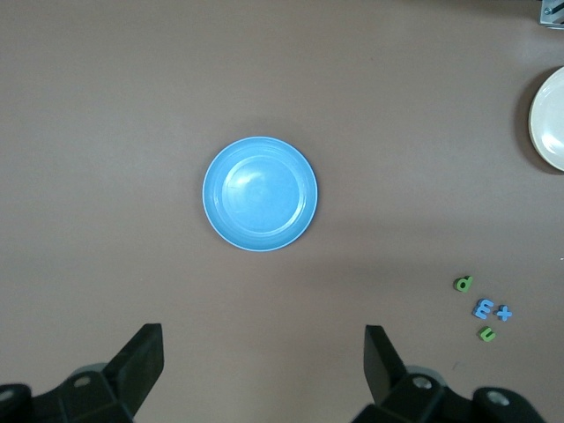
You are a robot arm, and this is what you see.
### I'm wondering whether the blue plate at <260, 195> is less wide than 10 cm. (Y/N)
N

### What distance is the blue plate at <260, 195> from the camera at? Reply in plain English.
Measured from the camera, the blue plate at <260, 195> is 61 cm away.

